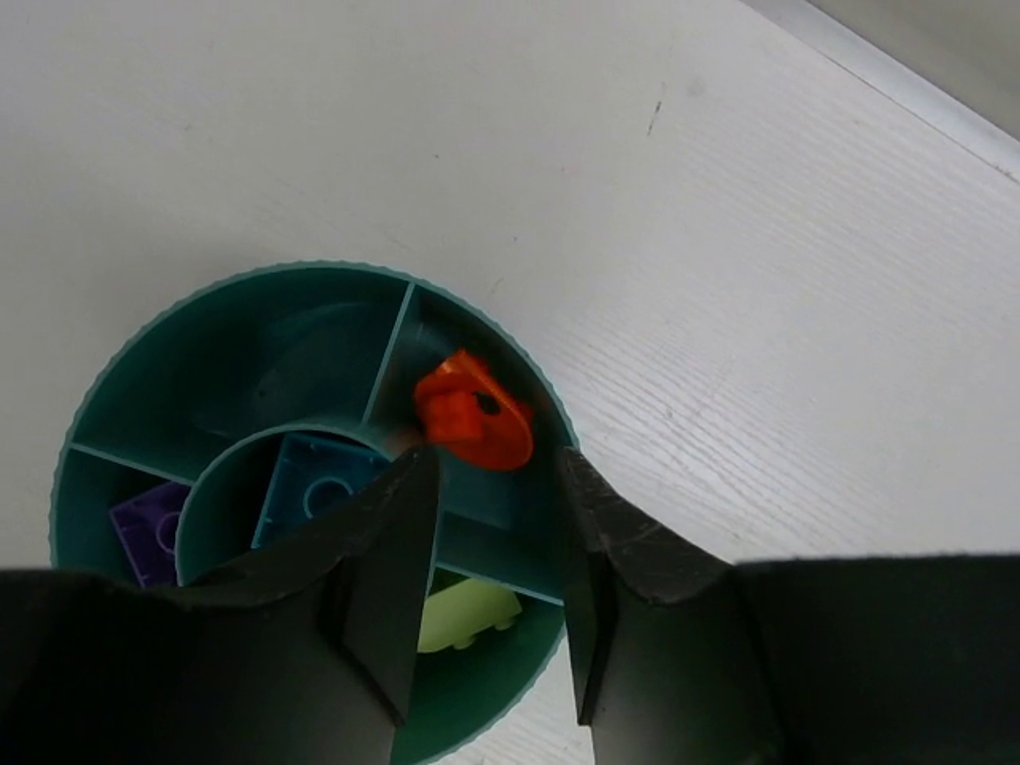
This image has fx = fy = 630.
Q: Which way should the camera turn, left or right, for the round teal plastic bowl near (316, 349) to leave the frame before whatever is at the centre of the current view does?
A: Right.
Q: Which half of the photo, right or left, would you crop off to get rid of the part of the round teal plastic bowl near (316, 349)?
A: Left.
